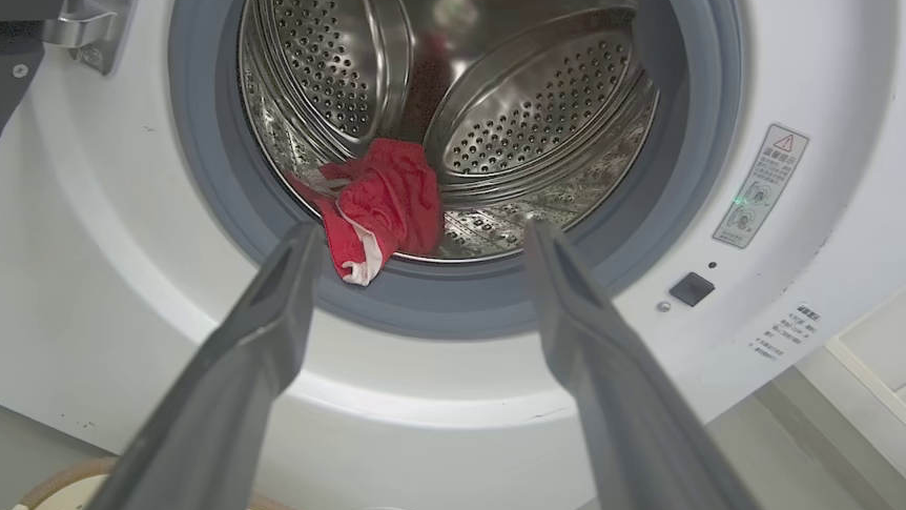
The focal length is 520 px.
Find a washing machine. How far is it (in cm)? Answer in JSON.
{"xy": [736, 55], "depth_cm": 28.0}
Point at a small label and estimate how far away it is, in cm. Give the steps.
Pixel: (783, 144)
Opposite edges: (732, 244), (791, 131)
Apparent size = √((791 - 732)² + (244 - 131)²) = 127 px
Actual size ≈ 8.0 cm
Depth = focal length × actual size / apparent size = 520 × 8.0 / 127 = 32.8 cm
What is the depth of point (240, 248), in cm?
38.2
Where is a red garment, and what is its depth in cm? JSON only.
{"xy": [381, 216], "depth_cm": 50.9}
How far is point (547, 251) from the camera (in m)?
0.094
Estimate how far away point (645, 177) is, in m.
0.355
